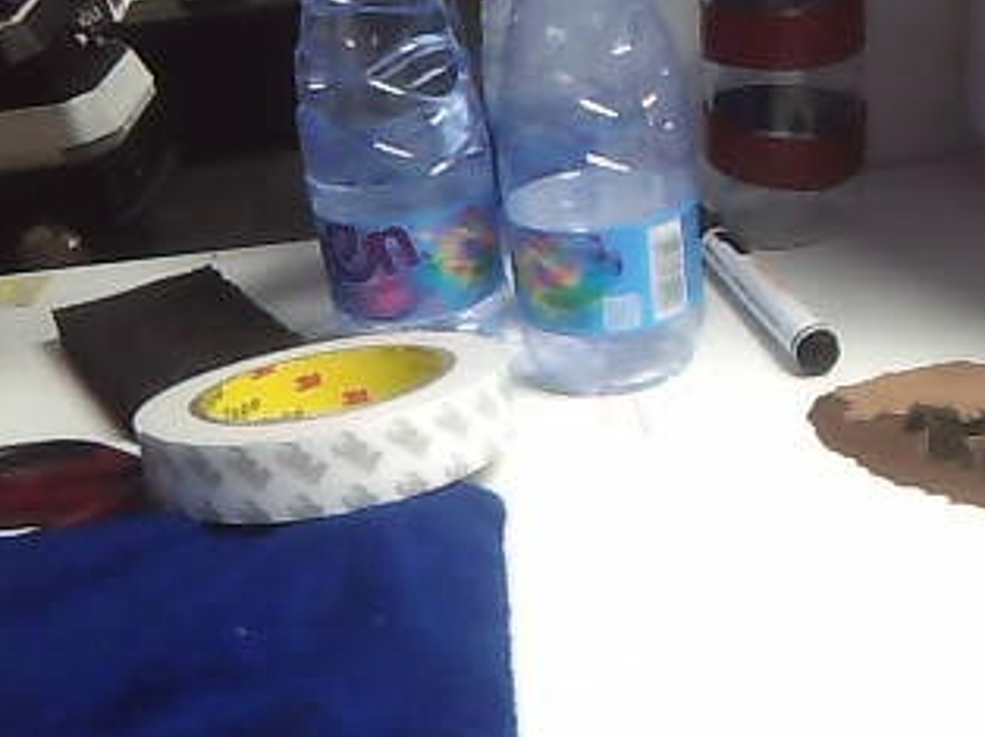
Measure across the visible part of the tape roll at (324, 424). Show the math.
True size ≈ 11.3 cm
Edges: (144, 470), (508, 389)
Size in the image = √((508 - 144)² + (470 - 389)²) = 373 px
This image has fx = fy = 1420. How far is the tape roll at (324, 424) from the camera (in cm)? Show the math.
Distance = focal length · true size / size in the image = 1420 · 11.3 / 373 = 43.0 cm
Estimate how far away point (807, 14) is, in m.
0.552
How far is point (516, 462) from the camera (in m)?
0.467
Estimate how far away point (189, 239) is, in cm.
292.0
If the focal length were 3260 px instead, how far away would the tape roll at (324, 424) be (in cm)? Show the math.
Distance = focal length · true size / size in the image = 3260 · 11.3 / 373 = 98.8 cm
